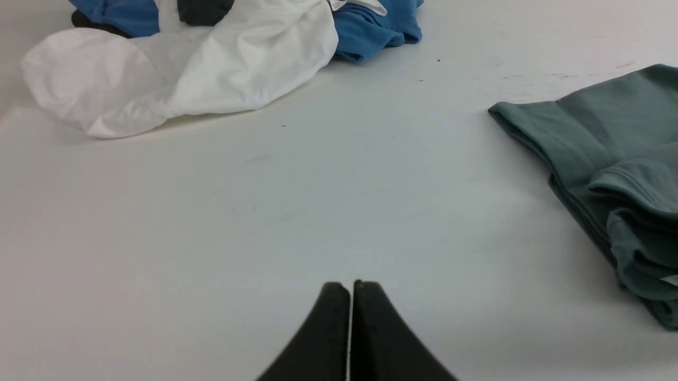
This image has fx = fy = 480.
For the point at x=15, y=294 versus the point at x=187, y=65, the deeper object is the point at x=187, y=65.
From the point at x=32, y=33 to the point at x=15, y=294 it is 17 in.
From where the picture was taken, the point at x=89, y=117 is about 16 in away.
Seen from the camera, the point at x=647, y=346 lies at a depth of 9 in.
